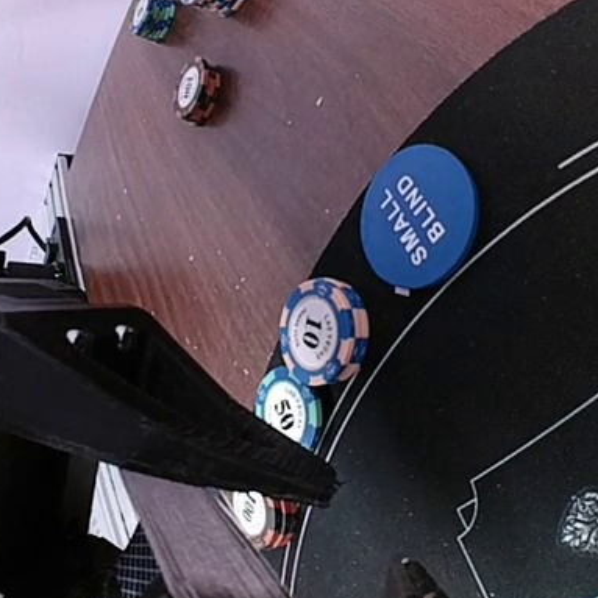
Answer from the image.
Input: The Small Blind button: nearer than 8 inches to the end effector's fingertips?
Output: yes
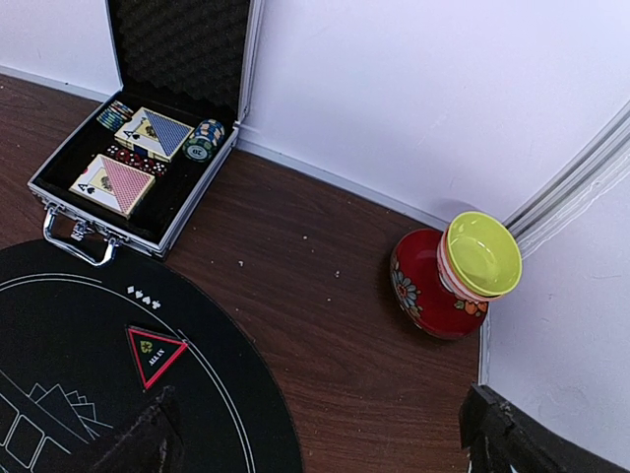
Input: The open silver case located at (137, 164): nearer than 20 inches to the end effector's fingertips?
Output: yes
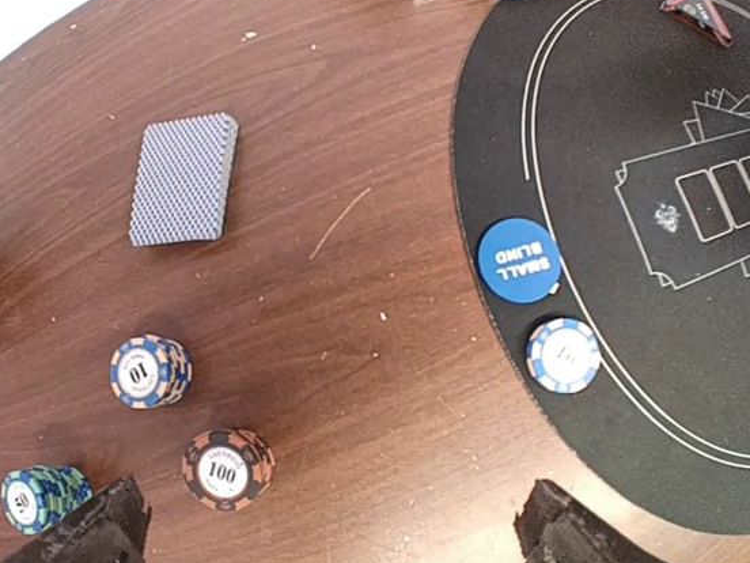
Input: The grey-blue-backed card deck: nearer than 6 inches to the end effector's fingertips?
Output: no
